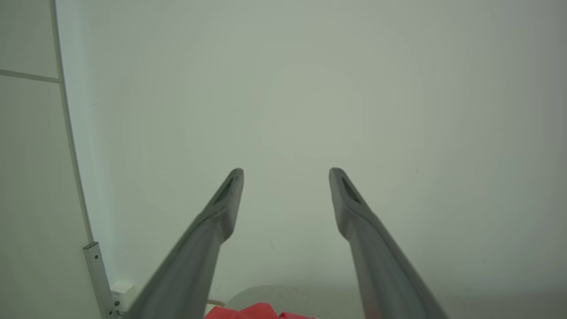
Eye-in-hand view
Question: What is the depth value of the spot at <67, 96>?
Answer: Looks like 59.2 cm.

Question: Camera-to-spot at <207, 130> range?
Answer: Roughly 59.3 cm from the viewpoint.

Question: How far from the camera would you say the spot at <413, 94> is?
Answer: Approximately 48.4 cm.

